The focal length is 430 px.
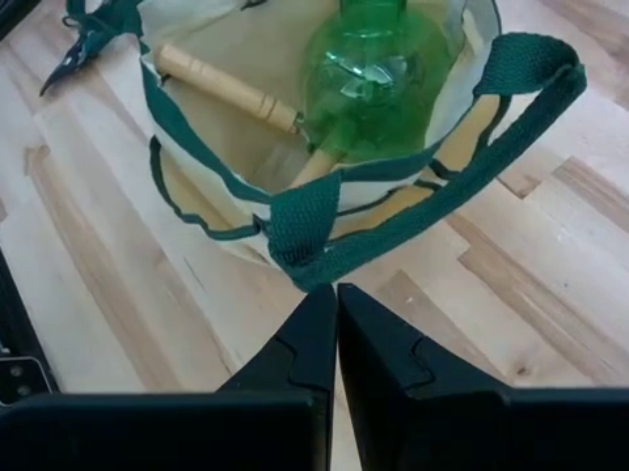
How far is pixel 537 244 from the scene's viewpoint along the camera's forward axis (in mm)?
272

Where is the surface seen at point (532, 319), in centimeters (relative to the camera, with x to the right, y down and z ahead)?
(13.2, 5.1, 26.2)

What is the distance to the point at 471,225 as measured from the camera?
0.943ft

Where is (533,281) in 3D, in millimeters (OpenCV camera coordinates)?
(136, 29, 267)

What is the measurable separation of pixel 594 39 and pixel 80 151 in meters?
0.446

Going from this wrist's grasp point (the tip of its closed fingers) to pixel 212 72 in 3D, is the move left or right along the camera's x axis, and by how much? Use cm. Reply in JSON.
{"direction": "left", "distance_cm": 7.0}

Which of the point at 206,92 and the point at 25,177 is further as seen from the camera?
the point at 25,177

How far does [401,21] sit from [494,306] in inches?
6.94

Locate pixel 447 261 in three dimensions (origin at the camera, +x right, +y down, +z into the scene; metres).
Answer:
(0.088, 0.017, 0.285)

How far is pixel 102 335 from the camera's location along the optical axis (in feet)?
1.148

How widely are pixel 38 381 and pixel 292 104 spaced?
0.968ft

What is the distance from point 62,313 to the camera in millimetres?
369

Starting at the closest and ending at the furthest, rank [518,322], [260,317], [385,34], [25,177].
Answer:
[385,34] < [518,322] < [260,317] < [25,177]

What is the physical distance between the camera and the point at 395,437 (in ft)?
0.215

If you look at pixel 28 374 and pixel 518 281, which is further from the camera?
pixel 28 374

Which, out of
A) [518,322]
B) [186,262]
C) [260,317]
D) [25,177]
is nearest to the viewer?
[518,322]

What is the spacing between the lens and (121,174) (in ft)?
1.284

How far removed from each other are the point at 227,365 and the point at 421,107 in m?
0.219

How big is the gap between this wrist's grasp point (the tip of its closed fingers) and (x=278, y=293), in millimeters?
209

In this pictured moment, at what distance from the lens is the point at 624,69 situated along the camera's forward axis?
28.5 cm

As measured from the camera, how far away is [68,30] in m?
0.476

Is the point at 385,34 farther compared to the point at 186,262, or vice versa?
the point at 186,262

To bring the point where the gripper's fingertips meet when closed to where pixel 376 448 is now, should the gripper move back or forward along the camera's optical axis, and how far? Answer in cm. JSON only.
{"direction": "back", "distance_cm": 3.4}

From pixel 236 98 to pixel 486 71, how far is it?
6.17 inches

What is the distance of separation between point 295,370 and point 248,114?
242 millimetres

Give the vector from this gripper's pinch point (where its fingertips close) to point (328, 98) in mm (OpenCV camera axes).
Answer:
(0, -98, 139)

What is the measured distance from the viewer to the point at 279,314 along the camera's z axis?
0.309 m
